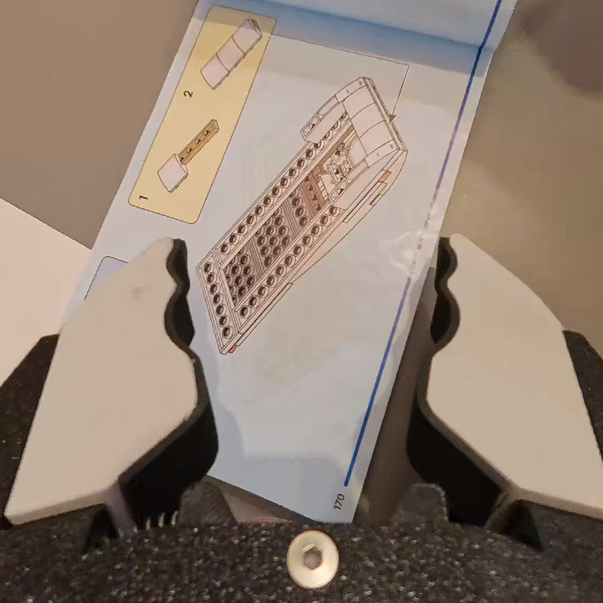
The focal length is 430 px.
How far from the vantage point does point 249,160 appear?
0.169 metres

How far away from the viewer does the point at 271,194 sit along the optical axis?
6.54 inches

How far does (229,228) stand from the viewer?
167 millimetres

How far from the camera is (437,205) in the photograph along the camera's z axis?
6.15 inches

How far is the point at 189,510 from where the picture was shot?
0.061m

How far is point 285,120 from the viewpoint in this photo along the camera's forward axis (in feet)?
0.553

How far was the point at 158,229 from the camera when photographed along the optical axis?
0.171 meters

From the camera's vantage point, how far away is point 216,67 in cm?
17.6

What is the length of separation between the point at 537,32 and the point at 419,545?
196 mm

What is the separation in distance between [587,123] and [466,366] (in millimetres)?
137

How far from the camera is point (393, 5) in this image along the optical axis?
0.479ft

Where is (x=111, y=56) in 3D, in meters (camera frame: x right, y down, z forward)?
(-0.085, -0.111, 0.187)

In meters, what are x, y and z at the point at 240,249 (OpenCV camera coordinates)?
(-0.023, -0.021, 0.165)

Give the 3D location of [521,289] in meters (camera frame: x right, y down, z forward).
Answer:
(0.052, -0.003, 0.098)
